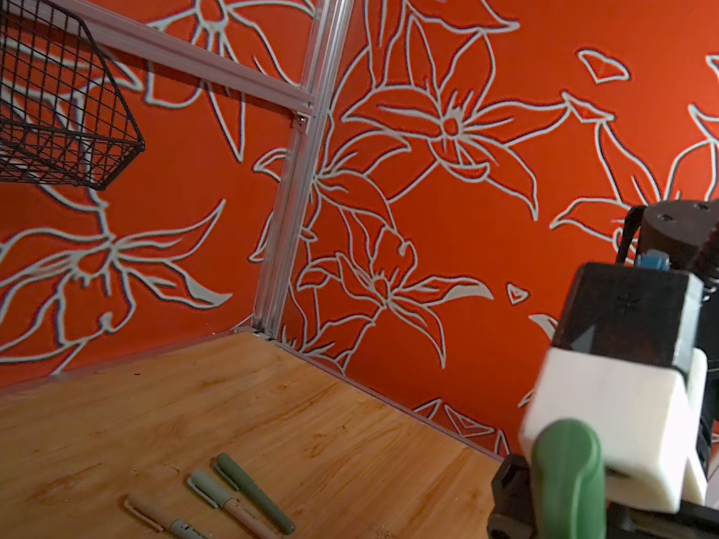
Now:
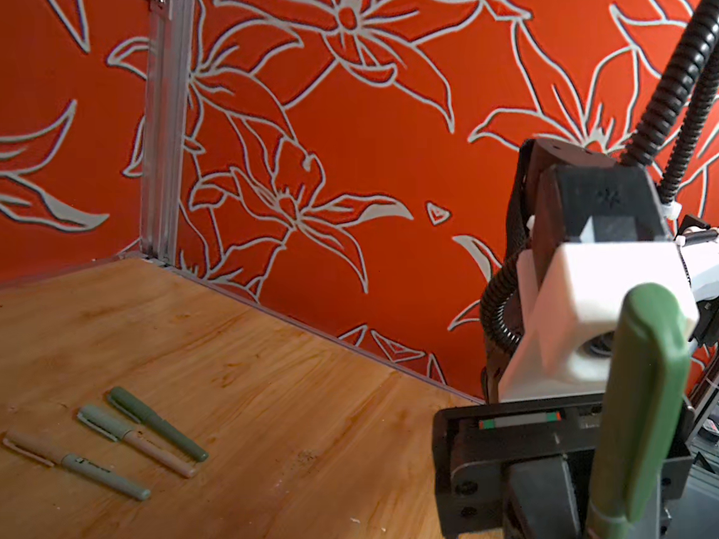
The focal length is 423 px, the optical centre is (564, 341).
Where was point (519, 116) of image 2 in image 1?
[600, 205]
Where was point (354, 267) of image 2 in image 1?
[434, 343]
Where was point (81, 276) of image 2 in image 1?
[203, 348]
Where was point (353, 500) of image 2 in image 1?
out of view
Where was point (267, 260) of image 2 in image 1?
[357, 335]
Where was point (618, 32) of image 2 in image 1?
[696, 128]
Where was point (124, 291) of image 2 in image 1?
[235, 362]
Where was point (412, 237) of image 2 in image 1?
[491, 315]
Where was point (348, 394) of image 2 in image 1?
[423, 469]
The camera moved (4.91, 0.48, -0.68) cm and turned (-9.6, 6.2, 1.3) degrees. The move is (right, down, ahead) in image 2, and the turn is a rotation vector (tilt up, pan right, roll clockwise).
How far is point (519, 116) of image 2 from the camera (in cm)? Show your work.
Same point in image 1: (600, 205)
Lens distortion: small, but non-square pixels can throw off triangulation
Estimated depth ≈ 66.1 cm
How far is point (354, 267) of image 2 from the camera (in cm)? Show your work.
Same point in image 1: (434, 343)
Lens distortion: small
Without the rotation = (434, 343) rotated by (9.6, -6.2, -1.3) degrees = (379, 274)
Parallax in x = 379 - 354 = 25 px
Pixels from centre = 379 - 564 = -185 px
Depth = (focal length * move right - pixels from centre * move ahead) / parallax = (423 * 4.91 - (-185) * (-0.68)) / 25 = (2076.93 - 125.8) / 25 = 1951.13 / 25 = 78.0 cm
